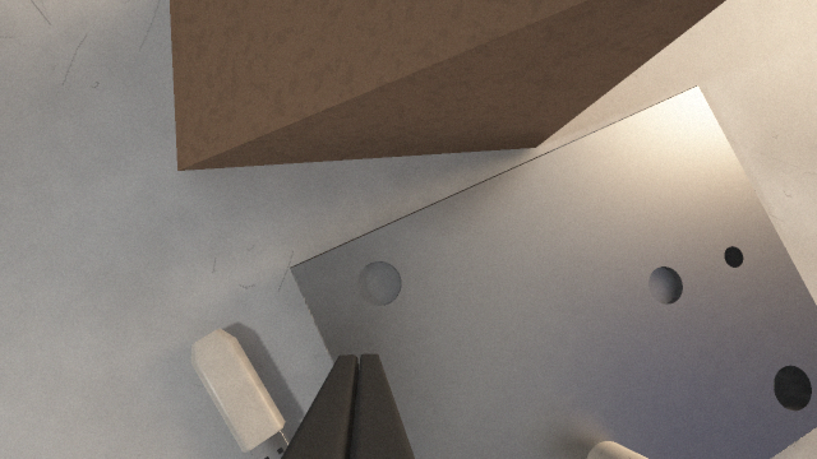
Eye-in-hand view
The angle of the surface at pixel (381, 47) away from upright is 48°.
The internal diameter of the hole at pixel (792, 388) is 0.02 m.
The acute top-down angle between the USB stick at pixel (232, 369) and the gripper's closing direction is 60°.
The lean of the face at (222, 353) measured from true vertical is 89°.
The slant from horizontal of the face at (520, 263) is 0°.
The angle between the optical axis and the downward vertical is 12°.
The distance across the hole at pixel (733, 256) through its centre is 0.01 m.
